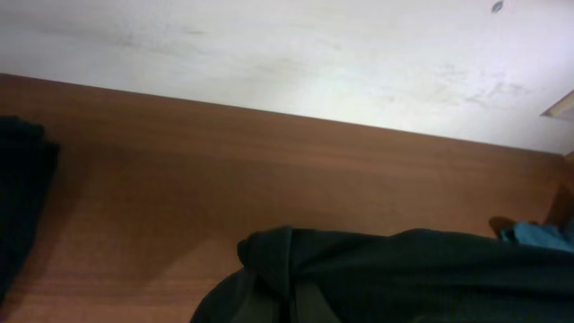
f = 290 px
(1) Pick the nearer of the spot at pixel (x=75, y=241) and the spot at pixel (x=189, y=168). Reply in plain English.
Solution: The spot at pixel (x=75, y=241), it seems.
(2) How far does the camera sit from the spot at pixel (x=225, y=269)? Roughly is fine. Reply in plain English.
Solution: Maybe 47 cm.
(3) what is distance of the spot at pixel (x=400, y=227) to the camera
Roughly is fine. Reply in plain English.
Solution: About 59 cm from the camera.
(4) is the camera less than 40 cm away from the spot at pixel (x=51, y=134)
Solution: no
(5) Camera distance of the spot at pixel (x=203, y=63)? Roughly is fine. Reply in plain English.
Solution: The camera is 59 cm from the spot at pixel (x=203, y=63).
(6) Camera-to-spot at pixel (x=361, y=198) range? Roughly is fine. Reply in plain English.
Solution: Approximately 61 cm.
